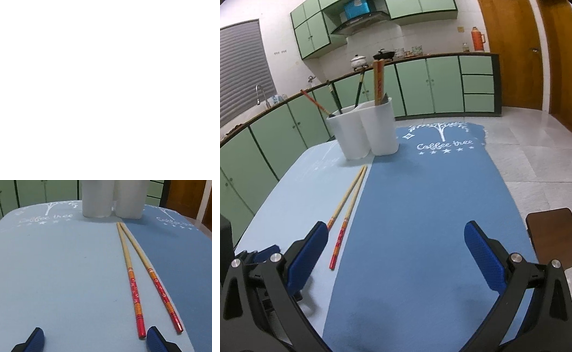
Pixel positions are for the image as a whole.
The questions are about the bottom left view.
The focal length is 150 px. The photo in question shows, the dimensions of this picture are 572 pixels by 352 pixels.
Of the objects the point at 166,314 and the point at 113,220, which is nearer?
the point at 166,314

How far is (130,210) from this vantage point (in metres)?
0.32

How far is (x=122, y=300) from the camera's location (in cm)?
14.7

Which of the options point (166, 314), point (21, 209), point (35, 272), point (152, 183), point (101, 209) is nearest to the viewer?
point (166, 314)

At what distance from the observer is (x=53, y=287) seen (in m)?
0.15

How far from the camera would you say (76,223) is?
288mm

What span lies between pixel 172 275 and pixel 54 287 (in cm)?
15.4

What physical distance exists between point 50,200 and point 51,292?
2.07m

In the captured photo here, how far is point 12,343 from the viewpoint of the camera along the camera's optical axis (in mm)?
96

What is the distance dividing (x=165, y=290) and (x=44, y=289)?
13.9 centimetres

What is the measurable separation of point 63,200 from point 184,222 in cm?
184.9

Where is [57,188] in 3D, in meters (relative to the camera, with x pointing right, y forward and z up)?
(-0.621, 1.725, 1.081)

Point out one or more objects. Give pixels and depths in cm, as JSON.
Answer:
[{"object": "table", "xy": [24, 292], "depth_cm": 14.3}, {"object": "holder", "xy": [115, 192], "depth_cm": 29.4}]

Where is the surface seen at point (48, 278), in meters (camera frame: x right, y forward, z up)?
(-0.068, 0.163, -0.014)

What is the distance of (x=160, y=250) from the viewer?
0.23 m

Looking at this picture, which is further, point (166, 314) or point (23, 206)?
point (23, 206)

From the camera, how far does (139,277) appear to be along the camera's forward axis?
0.579ft

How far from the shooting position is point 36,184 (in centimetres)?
165.1
